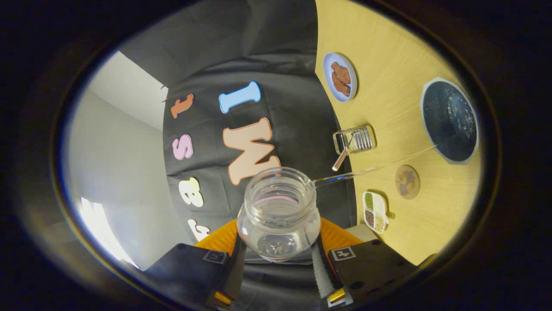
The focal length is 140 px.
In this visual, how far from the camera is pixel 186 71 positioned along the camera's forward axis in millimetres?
960

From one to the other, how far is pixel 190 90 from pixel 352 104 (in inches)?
55.16

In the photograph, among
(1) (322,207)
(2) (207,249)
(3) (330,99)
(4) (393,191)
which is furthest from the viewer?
(1) (322,207)

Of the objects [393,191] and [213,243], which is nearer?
[213,243]

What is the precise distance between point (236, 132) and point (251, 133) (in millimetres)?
108

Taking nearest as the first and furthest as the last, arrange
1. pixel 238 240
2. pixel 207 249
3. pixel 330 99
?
pixel 207 249
pixel 238 240
pixel 330 99

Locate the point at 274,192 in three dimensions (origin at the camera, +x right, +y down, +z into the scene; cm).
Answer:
(-0.3, 2.6, 10.0)

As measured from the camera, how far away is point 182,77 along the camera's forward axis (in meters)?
0.990

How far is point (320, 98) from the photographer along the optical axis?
0.749 meters

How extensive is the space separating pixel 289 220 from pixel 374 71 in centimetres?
36.6

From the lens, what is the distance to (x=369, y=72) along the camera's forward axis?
0.721 feet

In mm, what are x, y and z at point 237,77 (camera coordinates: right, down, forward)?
(-328, -750, 905)

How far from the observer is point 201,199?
2.876ft

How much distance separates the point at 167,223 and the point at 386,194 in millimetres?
2016

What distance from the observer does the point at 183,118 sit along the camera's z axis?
99.5cm

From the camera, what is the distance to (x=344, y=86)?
1.199 feet

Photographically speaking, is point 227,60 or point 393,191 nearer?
point 393,191

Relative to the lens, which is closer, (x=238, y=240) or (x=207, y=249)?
(x=207, y=249)

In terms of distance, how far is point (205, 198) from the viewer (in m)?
0.871

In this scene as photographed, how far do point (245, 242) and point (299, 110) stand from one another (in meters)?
0.816

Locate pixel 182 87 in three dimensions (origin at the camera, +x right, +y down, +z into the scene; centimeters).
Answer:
(-101.8, -87.5, 102.3)

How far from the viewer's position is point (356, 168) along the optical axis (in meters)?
0.515

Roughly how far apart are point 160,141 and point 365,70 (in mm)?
2555
